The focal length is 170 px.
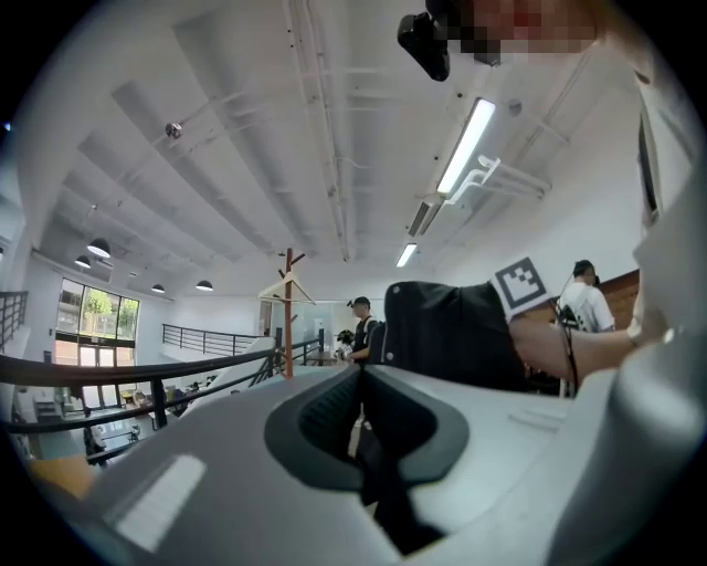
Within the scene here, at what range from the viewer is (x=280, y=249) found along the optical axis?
5019mm

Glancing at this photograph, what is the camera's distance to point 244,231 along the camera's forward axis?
3784 mm

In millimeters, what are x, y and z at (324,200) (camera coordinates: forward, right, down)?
(3077, -672, -1618)

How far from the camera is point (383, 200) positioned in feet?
9.555

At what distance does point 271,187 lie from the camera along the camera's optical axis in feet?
8.570

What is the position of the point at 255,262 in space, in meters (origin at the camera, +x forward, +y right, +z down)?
(5.312, -3.600, -0.693)

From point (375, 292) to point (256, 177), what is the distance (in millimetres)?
4278

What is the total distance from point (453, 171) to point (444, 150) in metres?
0.596

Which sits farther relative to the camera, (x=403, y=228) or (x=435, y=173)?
(x=403, y=228)

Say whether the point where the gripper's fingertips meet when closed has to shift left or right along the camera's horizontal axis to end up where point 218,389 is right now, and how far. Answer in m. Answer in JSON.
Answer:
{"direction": "left", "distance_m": 1.165}

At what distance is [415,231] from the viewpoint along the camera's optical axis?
2707 mm

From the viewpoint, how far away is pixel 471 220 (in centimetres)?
297.8

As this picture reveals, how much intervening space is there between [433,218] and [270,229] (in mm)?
3801

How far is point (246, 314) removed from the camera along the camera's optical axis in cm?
503.4

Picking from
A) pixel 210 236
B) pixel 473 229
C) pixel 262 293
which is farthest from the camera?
pixel 210 236

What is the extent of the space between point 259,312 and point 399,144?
5775 mm

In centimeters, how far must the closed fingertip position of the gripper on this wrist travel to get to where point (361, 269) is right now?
535.8

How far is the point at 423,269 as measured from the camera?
5387 millimetres

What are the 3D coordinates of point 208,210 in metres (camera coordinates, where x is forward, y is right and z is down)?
(2.834, -3.374, -1.616)

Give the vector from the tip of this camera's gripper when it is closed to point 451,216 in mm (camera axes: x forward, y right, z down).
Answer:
(2202, 1444, -1087)

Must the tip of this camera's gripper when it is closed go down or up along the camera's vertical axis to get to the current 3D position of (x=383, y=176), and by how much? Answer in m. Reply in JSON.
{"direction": "up", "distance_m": 1.734}

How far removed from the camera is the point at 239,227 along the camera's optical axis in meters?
3.570

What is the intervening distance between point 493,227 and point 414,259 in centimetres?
245.2

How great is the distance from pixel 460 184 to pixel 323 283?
454.5 cm

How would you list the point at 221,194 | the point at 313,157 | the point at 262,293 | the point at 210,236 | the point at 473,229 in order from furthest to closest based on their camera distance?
the point at 210,236 > the point at 473,229 > the point at 221,194 > the point at 313,157 > the point at 262,293

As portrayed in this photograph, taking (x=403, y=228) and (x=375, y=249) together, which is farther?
(x=375, y=249)
